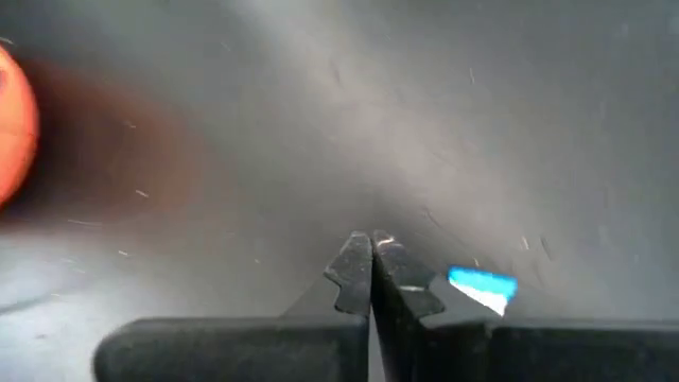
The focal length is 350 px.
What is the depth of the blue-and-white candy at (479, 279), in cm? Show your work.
True span: about 3.3 cm
Endpoints: (455, 265), (511, 299)
Span in the image = sqrt((511 - 455)^2 + (299 - 265)^2) = 66 px
Distance from the camera = focal length * true span / span in the image = 350 * 3.3 / 66 = 17.5 cm
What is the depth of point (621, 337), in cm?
3.4
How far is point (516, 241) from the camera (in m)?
0.18
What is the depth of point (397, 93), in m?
0.20
